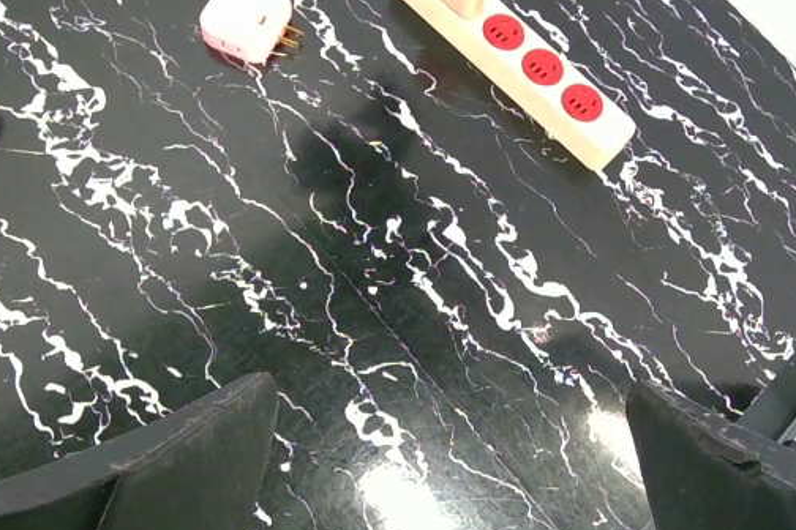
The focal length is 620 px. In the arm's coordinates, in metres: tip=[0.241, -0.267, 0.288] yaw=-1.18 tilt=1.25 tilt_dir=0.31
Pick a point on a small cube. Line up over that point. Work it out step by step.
Small cube: at (245, 16)
Spot straight below the gripper: (358, 498)
Offset right in the picture ≈ -0.114 m
Offset up in the picture ≈ 0.355 m
Picture right, in the arm's axes = (cos(yaw), sin(yaw)) = (cos(-1.18), sin(-1.18)) = (0.381, -0.925)
Picture up, in the arm's axes = (-sin(yaw), cos(yaw)) = (0.925, 0.381)
Move = offset right × picture right + offset up × picture up = -0.114 × (0.381, -0.925) + 0.355 × (0.925, 0.381) = (0.285, 0.241) m
Target = tip + move = (0.241, -0.267) + (0.285, 0.241) = (0.526, -0.026) m
Distance to move = √(0.285² + 0.241²) = 0.373 m
Lined up to begin with (within 0.02 m)? 0.373 ≥ 0.02, so no
